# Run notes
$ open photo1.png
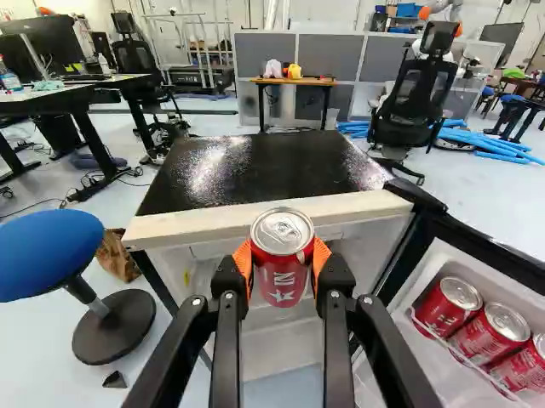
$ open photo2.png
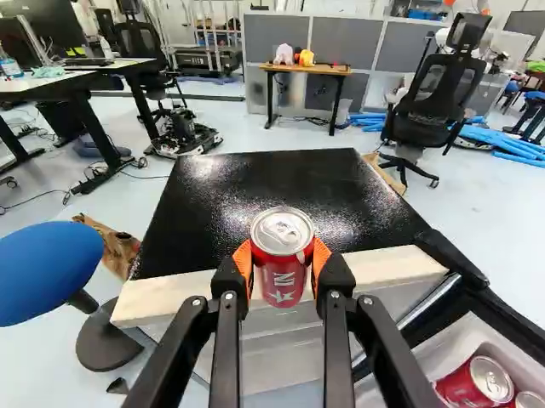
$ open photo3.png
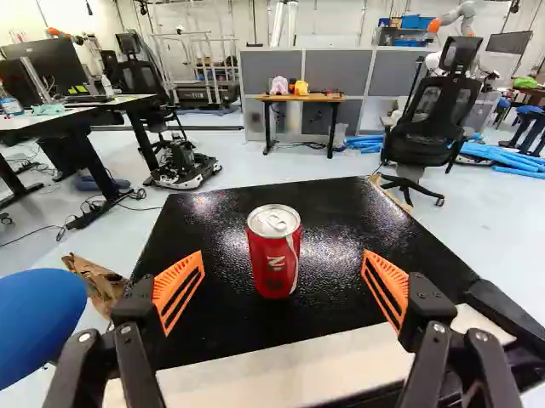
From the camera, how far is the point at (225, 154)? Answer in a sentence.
Relative to the camera, the point at (225, 154) sits at a depth of 2.77 metres.
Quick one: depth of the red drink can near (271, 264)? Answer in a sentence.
From the lens, the red drink can near (271, 264) is about 0.20 metres away.
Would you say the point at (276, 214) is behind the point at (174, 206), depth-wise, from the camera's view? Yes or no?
no
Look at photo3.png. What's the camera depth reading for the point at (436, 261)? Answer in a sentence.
The point at (436, 261) lies at roughly 0.29 metres from the camera.
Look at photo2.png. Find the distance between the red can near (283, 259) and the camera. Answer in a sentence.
The z-distance from the camera to the red can near (283, 259) is 0.15 metres.
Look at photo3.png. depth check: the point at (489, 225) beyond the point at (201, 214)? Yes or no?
yes
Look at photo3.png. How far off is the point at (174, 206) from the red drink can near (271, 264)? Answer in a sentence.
As the crow flies, the red drink can near (271, 264) to the point at (174, 206) is 0.29 metres.
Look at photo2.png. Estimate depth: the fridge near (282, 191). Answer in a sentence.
Measured from the camera, the fridge near (282, 191) is 0.40 metres away.
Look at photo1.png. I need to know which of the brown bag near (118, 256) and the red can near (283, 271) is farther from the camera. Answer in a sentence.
Comparing how far the brown bag near (118, 256) and the red can near (283, 271) are from the camera, the farther is the brown bag.
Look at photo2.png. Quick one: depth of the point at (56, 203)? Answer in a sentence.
The range from the camera to the point at (56, 203) is 1.55 metres.
